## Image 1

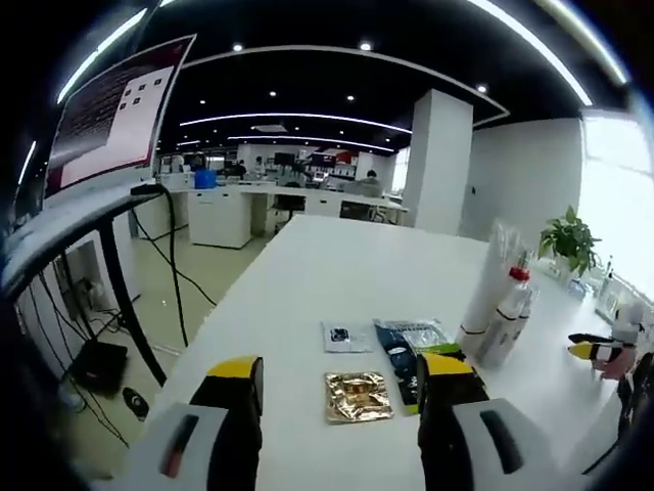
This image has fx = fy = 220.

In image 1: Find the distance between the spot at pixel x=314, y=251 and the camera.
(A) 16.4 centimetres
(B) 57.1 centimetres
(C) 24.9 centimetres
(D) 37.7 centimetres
B
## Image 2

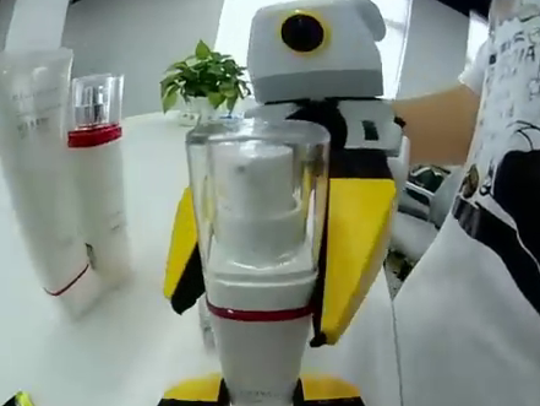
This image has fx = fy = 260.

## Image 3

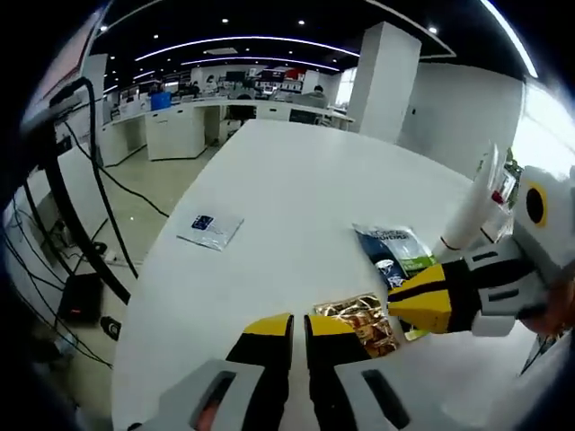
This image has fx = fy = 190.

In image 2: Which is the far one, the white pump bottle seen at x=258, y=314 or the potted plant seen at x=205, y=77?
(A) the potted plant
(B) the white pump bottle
A
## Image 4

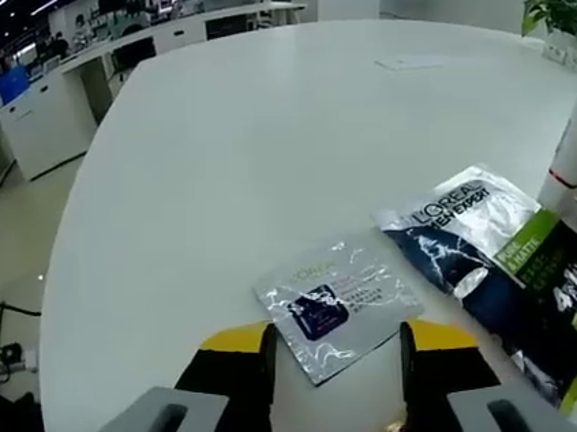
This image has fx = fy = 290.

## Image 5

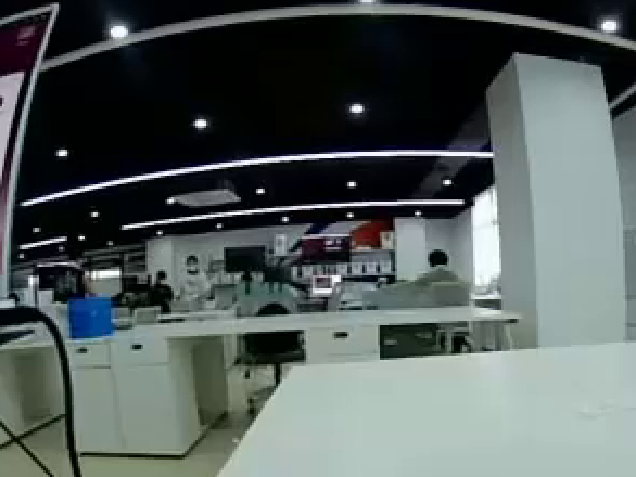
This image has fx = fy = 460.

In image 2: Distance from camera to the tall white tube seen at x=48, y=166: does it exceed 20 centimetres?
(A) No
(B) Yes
A
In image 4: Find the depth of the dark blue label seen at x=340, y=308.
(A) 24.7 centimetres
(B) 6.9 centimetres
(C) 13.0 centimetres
C
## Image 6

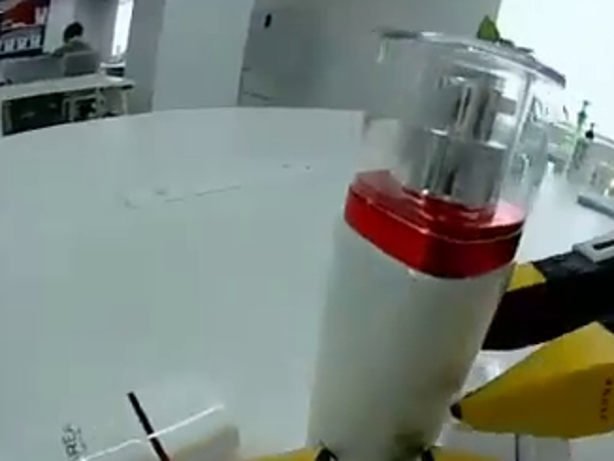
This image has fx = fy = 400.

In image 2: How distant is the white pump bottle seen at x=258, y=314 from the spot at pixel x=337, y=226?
3.0 centimetres
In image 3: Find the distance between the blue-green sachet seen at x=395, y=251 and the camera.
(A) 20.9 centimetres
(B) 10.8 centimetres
A
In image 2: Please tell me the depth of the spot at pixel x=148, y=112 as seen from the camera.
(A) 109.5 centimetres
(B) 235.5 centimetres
B
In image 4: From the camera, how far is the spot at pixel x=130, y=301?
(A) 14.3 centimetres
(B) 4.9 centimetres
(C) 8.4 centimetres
A
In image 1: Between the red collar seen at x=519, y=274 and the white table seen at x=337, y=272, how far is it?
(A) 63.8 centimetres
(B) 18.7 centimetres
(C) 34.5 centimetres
C
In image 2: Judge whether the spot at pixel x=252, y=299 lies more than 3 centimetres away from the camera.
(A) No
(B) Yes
B
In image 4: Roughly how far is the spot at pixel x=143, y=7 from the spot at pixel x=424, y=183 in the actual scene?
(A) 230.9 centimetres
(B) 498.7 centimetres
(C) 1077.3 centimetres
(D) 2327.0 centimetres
B
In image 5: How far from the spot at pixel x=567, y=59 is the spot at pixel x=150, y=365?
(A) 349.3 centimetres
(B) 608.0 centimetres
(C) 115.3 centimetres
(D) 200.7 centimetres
A
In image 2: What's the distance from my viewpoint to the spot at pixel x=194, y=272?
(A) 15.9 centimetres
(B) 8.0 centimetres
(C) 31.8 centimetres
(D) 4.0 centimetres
B
